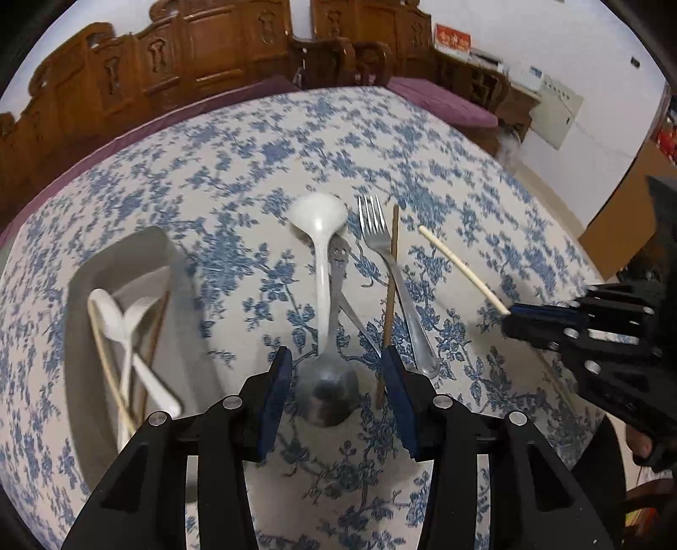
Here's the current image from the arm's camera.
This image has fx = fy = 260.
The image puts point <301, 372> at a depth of 6.9 inches.
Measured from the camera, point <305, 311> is 8.1 inches away.
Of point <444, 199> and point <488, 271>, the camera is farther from point <444, 199>.
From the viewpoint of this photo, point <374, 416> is 6.6 inches away.
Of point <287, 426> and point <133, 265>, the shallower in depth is point <287, 426>.
